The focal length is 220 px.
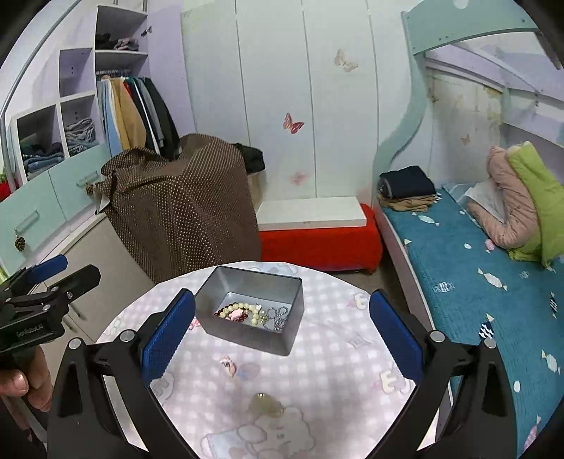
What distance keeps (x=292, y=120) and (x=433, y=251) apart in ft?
3.360

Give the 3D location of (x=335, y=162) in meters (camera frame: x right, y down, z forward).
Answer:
(0.333, -0.420, 1.279)

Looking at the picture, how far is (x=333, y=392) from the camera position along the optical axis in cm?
20.9

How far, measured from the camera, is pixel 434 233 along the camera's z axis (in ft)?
2.836

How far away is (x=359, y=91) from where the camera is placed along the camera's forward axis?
1.019 metres

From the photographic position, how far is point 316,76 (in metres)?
1.011

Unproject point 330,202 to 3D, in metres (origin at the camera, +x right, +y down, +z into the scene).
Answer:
(0.307, -0.173, 1.334)

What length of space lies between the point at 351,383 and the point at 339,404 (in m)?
0.032

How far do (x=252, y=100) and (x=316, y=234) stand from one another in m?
0.870

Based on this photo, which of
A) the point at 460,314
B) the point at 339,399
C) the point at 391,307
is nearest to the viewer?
the point at 391,307

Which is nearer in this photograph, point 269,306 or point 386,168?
point 269,306

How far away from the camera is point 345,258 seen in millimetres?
1218

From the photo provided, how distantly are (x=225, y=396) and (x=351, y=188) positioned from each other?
1.347 metres

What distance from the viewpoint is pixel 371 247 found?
45.56 inches

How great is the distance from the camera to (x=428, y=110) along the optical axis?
977mm

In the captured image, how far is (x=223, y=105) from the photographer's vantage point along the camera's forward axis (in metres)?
1.149

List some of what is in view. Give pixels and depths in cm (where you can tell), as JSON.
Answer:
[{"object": "silvery chain", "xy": [277, 317]}, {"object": "grey metal tin", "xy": [254, 307], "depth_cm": 33.5}]

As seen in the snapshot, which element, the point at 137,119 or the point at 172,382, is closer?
the point at 172,382
